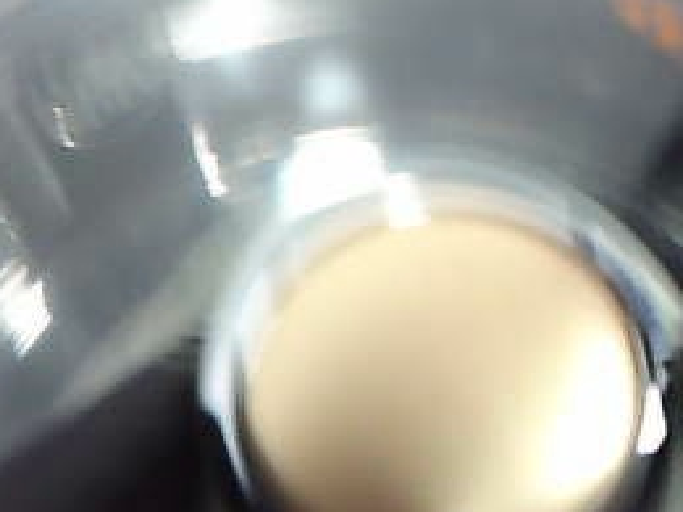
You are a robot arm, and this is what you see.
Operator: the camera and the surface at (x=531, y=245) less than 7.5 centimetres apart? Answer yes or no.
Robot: No.
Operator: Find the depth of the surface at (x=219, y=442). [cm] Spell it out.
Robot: Twelve centimetres.
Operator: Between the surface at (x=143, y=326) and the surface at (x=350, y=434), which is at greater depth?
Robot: The surface at (x=143, y=326).
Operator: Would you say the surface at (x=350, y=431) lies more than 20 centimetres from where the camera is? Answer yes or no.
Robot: No.
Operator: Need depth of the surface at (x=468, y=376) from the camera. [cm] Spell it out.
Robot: Eleven centimetres.
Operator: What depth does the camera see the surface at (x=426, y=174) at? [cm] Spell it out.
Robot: Twenty-two centimetres.
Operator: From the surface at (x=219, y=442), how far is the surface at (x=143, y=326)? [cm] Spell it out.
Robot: Eleven centimetres.
